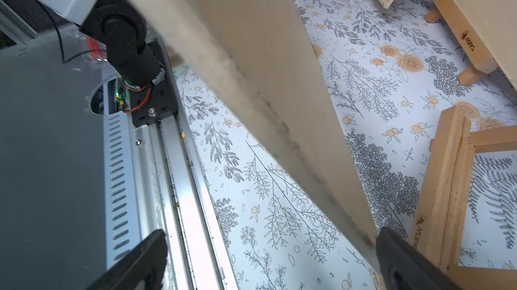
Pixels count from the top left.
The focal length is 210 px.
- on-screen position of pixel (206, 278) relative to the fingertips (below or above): Below.
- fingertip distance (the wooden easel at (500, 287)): 17.8 cm.
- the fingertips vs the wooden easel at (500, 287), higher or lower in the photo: Higher.
